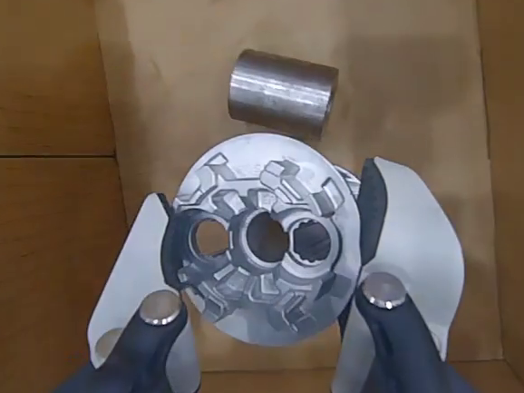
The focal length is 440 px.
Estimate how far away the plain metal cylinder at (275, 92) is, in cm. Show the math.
True size ≈ 5.1 cm
Edge pixels: (230, 81), (332, 106)
Size in pixels = √((332 − 230)² + (106 − 81)²) = 105 px
Depth = focal length × true size ÷ size in pixels = 440 × 5.1 ÷ 105 = 21.4 cm
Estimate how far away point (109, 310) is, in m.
0.093
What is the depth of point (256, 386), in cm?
24.6
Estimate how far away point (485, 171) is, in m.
0.234
